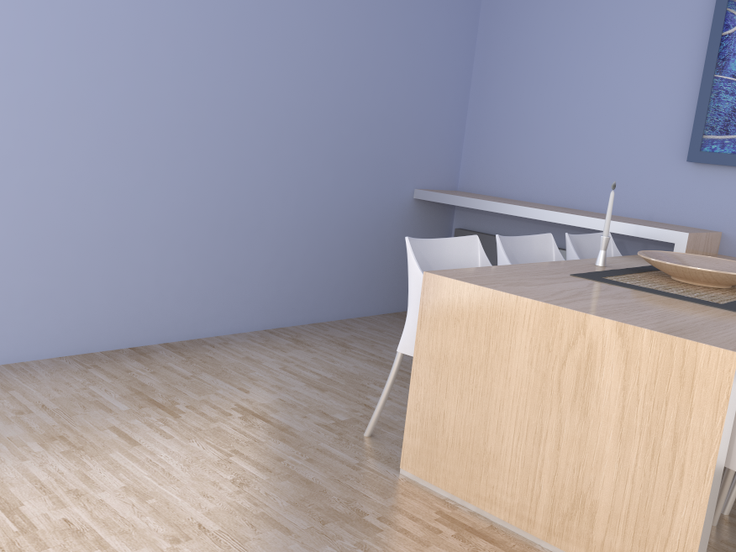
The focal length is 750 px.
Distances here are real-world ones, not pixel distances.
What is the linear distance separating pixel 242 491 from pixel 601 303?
125cm

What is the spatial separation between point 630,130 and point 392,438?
2537 mm

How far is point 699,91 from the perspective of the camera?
13.1 feet

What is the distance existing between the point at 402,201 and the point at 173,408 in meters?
2.39

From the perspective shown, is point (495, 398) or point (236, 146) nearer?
point (495, 398)

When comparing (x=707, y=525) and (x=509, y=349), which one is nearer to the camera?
(x=707, y=525)

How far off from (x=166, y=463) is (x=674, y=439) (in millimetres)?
1580

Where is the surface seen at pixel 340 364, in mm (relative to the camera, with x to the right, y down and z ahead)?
(-138, 447, 3766)

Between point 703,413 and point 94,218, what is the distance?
2.68m

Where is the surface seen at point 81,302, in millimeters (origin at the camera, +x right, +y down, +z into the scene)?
(-1320, 124, 3449)

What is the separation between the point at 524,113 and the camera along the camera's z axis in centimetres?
485

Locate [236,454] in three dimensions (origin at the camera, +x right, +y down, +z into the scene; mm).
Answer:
(-460, 623, 2604)

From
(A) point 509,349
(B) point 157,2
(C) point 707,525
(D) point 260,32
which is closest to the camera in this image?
(C) point 707,525

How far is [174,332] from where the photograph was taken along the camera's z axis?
12.6 feet

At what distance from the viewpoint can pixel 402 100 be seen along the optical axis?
468 cm

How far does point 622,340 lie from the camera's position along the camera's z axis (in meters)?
1.98

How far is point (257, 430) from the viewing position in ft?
9.28

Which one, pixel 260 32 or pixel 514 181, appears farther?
pixel 514 181

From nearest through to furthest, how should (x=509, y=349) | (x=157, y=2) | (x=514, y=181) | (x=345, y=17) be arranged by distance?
1. (x=509, y=349)
2. (x=157, y=2)
3. (x=345, y=17)
4. (x=514, y=181)

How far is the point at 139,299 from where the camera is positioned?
3658 mm

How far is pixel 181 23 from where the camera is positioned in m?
3.52

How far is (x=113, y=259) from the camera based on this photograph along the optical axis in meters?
3.52

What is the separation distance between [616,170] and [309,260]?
6.23ft
